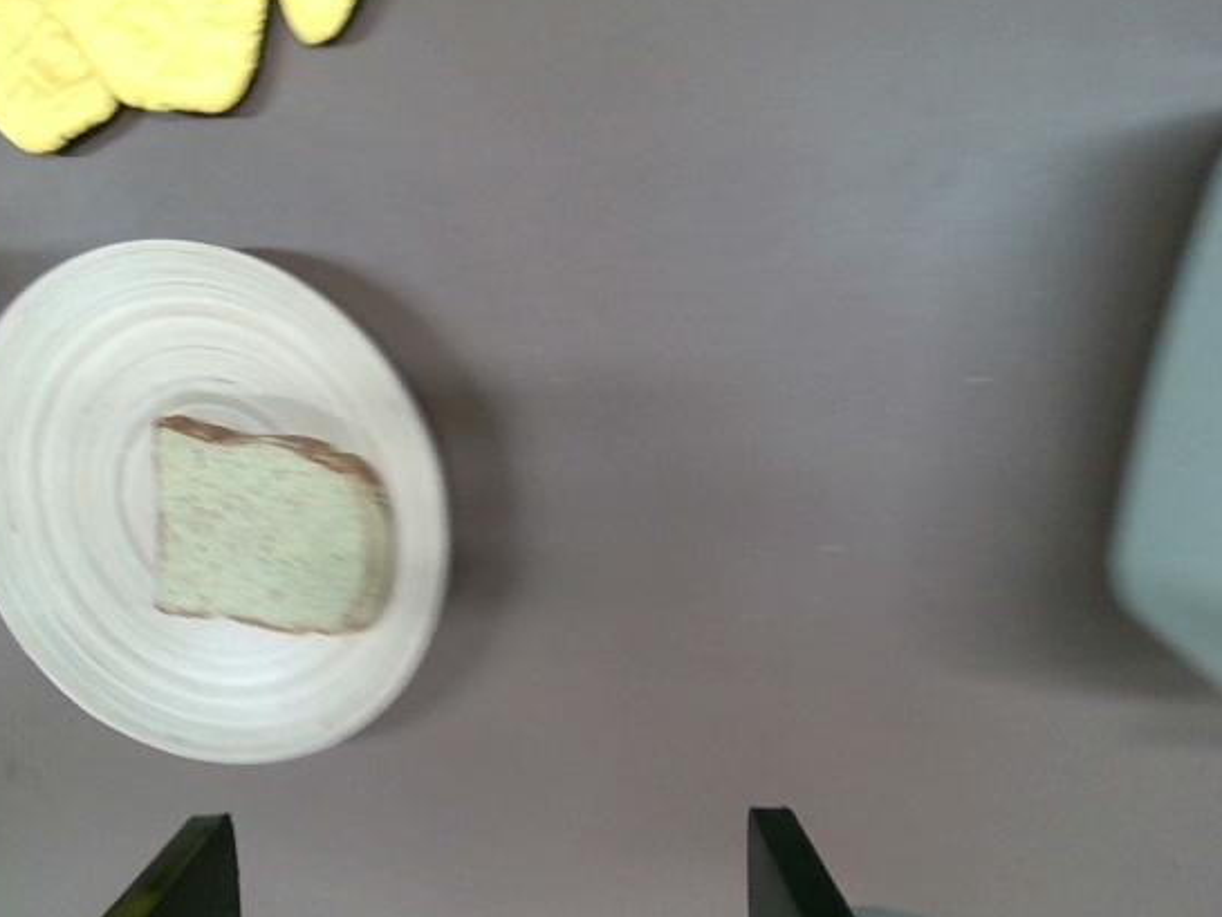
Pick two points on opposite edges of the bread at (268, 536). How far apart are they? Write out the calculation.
Actual size ≈ 11.3 cm
Edge pixels: (254, 625), (284, 436)
Size in pixels = √((284 − 254)² + (625 − 436)²) = 191 px
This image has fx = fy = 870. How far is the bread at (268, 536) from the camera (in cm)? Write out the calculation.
Distance = focal length × actual size / size in pixels = 870 × 11.3 / 191 = 51.5 cm
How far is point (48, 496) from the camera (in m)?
0.52
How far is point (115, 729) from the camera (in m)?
0.58
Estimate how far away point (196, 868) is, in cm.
13.1
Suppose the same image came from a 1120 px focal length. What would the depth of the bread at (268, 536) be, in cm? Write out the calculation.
Distance = focal length × actual size / size in pixels = 1120 × 11.3 / 191 = 66.3 cm
